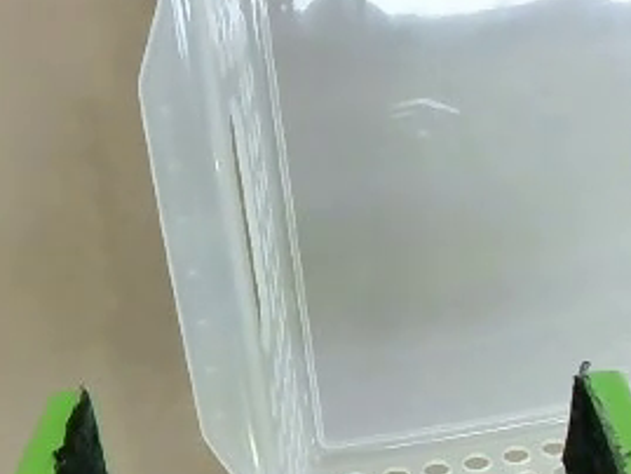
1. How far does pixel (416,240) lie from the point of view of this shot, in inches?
9.1 in
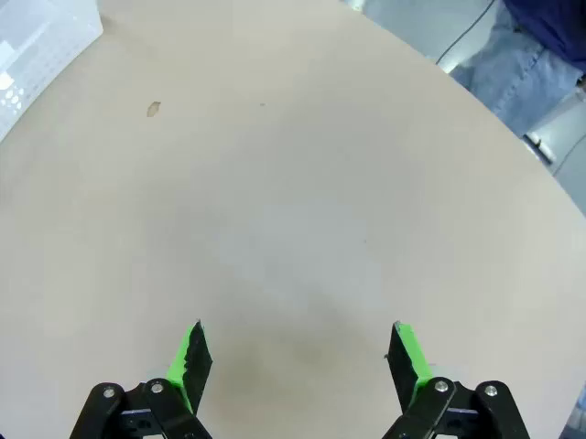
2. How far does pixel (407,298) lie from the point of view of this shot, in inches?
10.4 in
